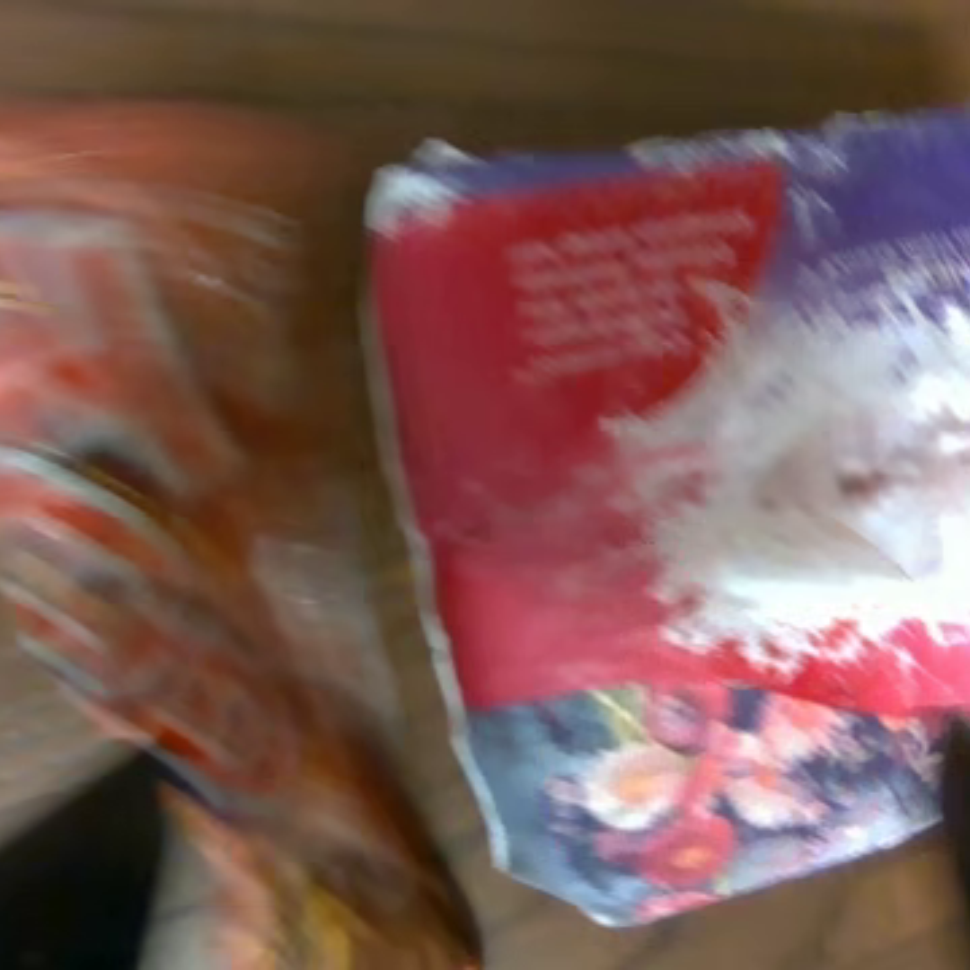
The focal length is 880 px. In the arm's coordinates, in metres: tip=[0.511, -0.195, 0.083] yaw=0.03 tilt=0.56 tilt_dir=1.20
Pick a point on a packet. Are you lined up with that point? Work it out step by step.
Packet: pixel (758, 394)
Where the gripper would land: (461, 727)
Error right in the image ≈ 0.044 m
Error up in the image ≈ 0.052 m
Image right, in the arm's axes = (cos(yaw), sin(yaw)) = (cos(0.03), sin(0.03)) = (1.000, 0.030)
Image up, in the arm's axes = (-sin(yaw), cos(yaw)) = (-0.030, 1.000)
Move = error right × image right + error up × image up = 0.044 × (1.000, 0.030) + 0.052 × (-0.030, 1.000) = (0.042, 0.053) m
New position = tip + move = (0.511, -0.195) + (0.042, 0.053) = (0.553, -0.142) m
Distance to move = √(0.042² + 0.053²) = 0.068 m
Lined up (within 0.02 m)? 0.068 ≥ 0.02, so no
